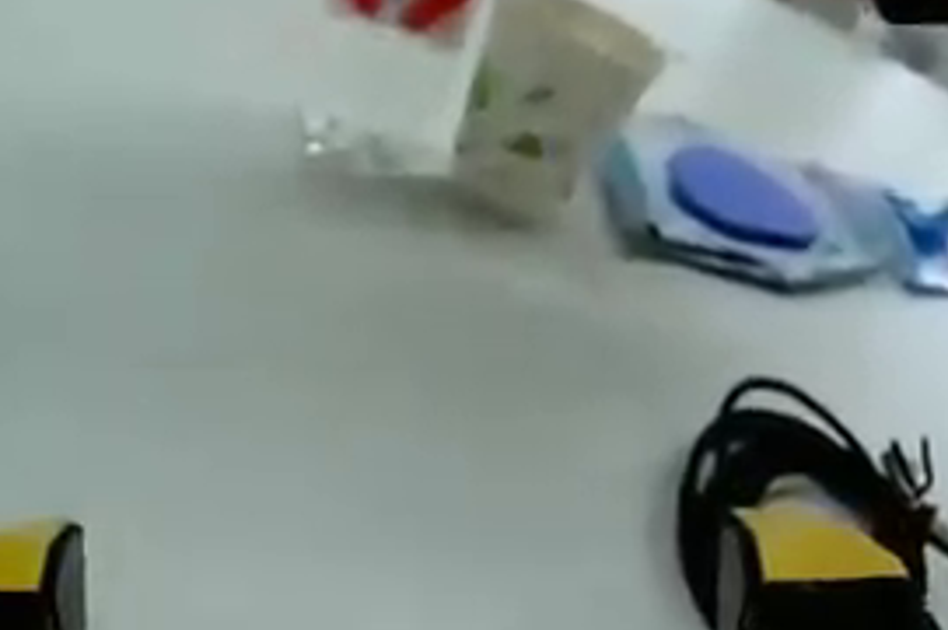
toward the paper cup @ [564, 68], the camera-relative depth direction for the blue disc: closer
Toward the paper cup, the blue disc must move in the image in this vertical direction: up.
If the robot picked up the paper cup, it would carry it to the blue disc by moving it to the right in the frame.
